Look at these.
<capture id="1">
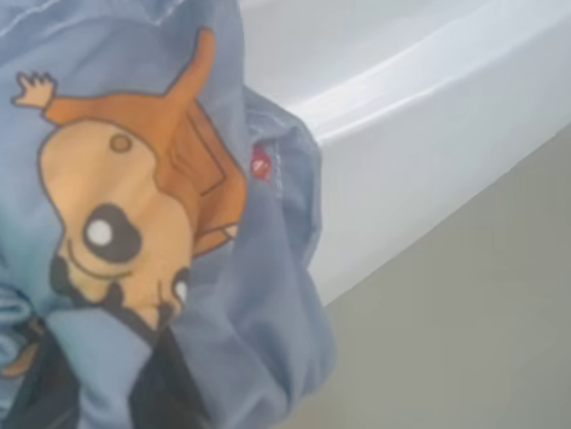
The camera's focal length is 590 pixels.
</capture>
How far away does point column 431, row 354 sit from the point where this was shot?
59.6 centimeters

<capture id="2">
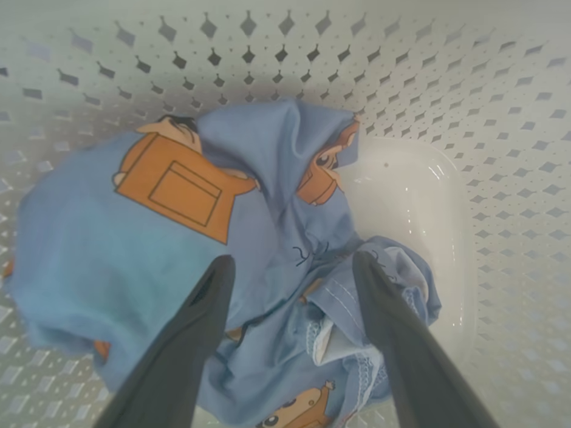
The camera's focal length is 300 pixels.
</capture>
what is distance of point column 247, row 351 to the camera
15.0 centimeters

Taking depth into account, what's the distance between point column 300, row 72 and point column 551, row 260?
15.8 centimeters

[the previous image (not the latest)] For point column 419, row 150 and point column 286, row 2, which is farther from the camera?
Point column 419, row 150

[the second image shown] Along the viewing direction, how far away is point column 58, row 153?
13.3 centimeters

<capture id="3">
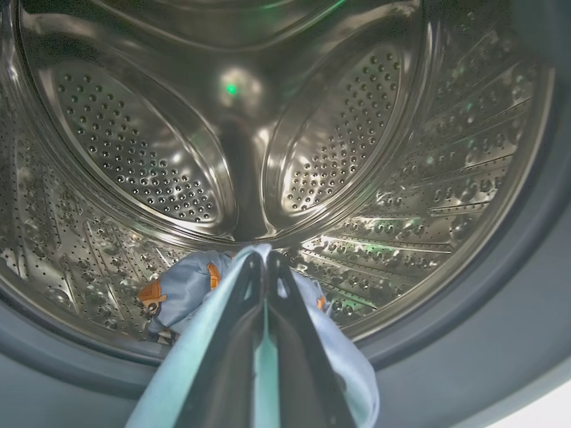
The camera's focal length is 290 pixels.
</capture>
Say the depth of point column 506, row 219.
16.9 centimeters

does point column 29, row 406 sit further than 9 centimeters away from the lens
Yes

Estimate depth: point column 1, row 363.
14.1 centimeters

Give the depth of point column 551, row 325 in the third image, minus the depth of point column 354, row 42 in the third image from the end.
-8.7 centimeters

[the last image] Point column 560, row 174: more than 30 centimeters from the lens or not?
No

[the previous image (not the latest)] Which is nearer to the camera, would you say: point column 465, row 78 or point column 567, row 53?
Point column 567, row 53

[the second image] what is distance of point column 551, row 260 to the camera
14.5 centimeters

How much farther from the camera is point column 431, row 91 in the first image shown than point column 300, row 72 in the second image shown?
13.0 centimeters

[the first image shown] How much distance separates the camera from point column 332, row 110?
25.1 centimeters

